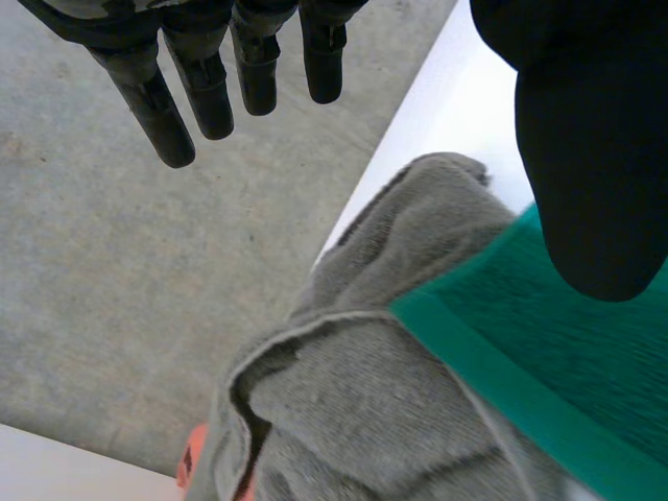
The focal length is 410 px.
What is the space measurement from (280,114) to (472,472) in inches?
20.97

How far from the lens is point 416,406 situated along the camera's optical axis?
0.545 feet

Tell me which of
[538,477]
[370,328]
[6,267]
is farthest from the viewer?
[6,267]

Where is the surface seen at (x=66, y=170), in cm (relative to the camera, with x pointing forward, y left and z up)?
(51.9, 34.3, 10.7)

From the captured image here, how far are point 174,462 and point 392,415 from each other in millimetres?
555

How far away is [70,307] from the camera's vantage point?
53.6 cm

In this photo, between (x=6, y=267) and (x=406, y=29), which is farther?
(x=406, y=29)

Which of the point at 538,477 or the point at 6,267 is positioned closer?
the point at 538,477

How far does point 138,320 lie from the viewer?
1.846 feet

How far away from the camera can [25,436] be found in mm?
518

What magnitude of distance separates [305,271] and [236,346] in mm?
150

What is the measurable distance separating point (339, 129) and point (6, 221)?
0.455 m

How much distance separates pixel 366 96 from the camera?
24.52 inches

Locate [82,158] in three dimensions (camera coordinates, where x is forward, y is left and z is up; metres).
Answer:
(0.522, 0.324, 0.123)

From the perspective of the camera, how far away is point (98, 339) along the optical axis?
550mm

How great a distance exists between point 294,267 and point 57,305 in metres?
0.318

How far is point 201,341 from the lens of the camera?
590 mm

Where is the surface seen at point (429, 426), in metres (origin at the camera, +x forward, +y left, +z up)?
(0.161, -0.037, -0.068)

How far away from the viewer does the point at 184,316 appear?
580mm

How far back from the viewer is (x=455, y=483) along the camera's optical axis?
0.536 feet

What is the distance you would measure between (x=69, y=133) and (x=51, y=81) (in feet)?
0.207

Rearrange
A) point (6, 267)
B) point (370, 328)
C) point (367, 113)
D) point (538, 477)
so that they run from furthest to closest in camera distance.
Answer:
1. point (367, 113)
2. point (6, 267)
3. point (370, 328)
4. point (538, 477)
